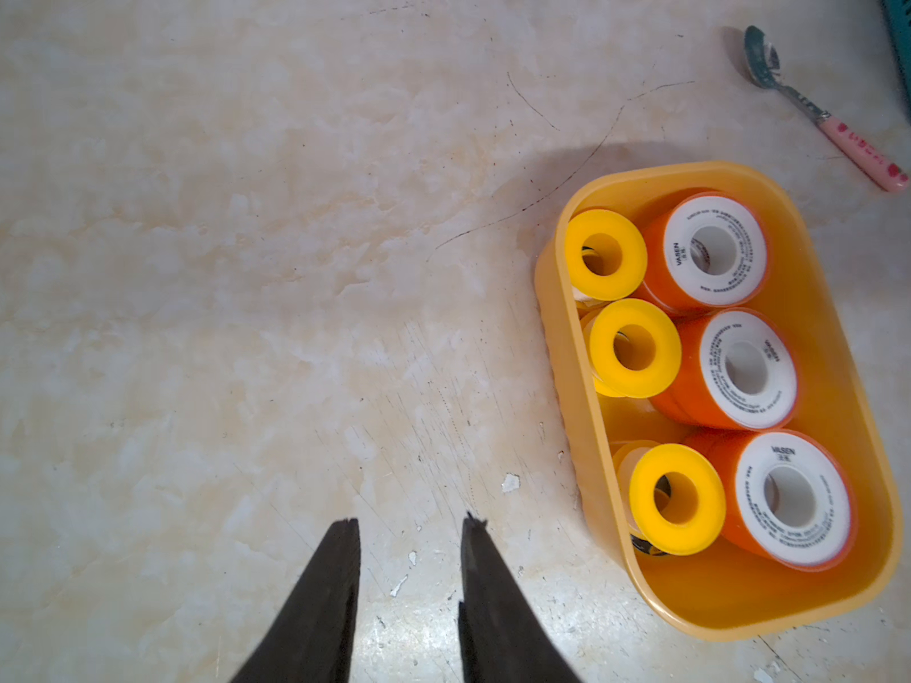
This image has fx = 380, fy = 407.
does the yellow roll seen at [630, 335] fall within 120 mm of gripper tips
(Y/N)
N.

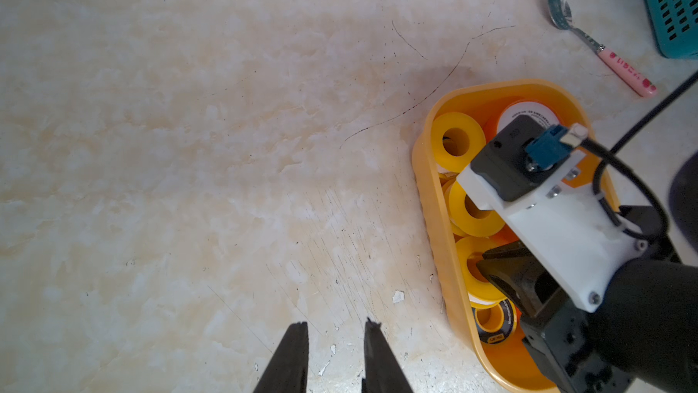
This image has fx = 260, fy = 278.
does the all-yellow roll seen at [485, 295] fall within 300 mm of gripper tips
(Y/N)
Y.

